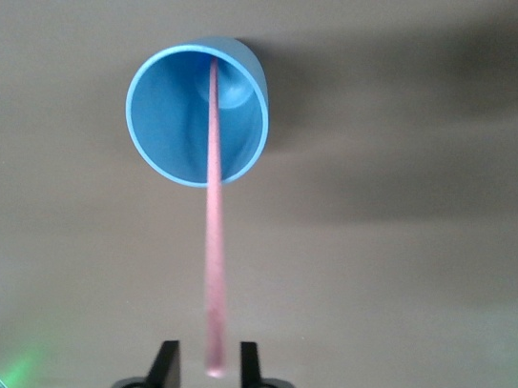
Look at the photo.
Along the tool axis, the blue cup at (167,102) sits beyond the tool tip by 9.4 cm.
In the wrist camera view, aligning the jaws with the blue cup at (167,102) takes a move of 3.3 cm left and 13.4 cm up.
